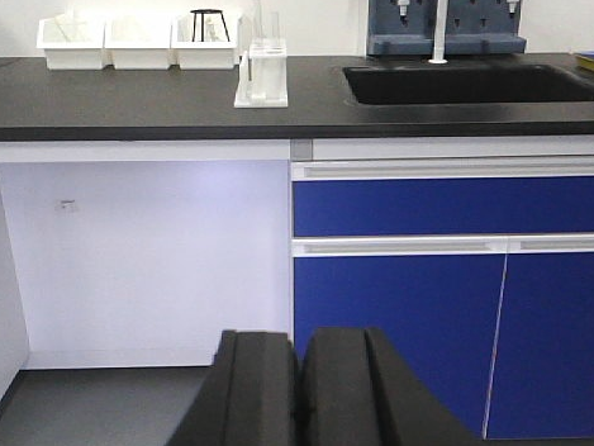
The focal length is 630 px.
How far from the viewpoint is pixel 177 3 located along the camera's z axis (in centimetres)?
165.7

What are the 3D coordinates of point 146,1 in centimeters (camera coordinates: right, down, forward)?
(-39.8, -58.5, 165.6)

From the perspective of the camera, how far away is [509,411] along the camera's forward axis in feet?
4.117

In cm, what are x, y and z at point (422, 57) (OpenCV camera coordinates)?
(32.0, -42.3, 160.0)

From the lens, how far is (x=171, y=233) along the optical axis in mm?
1488

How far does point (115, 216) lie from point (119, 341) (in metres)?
0.342

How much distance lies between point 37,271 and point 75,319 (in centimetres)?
15.3

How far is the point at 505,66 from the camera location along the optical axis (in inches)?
60.01

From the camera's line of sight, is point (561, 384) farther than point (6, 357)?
No

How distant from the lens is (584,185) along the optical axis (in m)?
1.086

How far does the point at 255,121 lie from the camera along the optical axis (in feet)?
3.436

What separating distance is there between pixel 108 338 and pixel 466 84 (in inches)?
42.89

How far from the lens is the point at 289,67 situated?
151.8 centimetres

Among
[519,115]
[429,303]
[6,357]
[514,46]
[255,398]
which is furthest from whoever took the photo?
[514,46]

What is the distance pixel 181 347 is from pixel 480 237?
2.760ft

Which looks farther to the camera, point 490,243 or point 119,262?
point 119,262

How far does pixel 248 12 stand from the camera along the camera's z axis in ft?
5.438

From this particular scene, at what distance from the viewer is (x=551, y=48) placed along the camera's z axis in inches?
68.28

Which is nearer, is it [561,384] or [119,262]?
[561,384]

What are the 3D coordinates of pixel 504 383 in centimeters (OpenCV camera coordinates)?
(40.1, 31.0, 123.0)

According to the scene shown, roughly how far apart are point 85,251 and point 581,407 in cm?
113.0

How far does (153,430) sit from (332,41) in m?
1.077

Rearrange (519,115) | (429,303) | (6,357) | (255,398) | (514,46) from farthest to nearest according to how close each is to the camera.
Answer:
1. (514,46)
2. (6,357)
3. (429,303)
4. (519,115)
5. (255,398)
